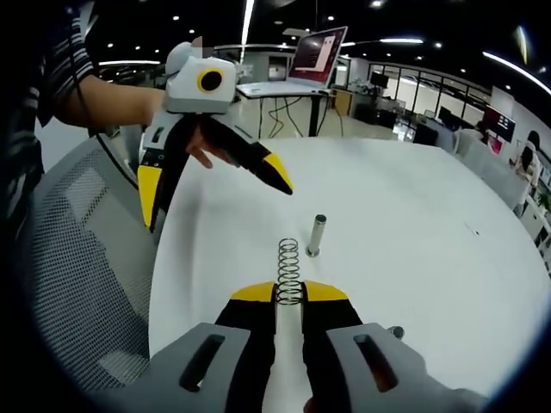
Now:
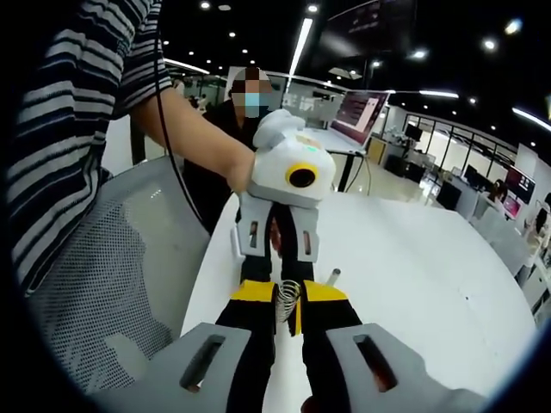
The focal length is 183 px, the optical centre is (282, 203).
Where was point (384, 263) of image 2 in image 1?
[377, 202]
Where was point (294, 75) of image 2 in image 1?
[246, 44]
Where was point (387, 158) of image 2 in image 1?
[356, 108]
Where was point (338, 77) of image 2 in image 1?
[293, 37]
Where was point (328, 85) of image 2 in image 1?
[283, 47]
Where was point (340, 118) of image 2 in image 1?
[297, 64]
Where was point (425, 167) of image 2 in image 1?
[396, 112]
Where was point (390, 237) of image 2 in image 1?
[376, 173]
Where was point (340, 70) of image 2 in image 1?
[294, 30]
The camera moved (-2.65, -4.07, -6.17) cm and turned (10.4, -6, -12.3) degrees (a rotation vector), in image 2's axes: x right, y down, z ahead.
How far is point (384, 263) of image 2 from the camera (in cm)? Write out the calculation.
In image 1: (377, 202)
Lens distortion: too large to triangulate
Estimated depth: about 33.5 cm
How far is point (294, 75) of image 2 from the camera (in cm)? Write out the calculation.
In image 1: (246, 44)
Lens distortion: too large to triangulate
Estimated depth: about 453.8 cm
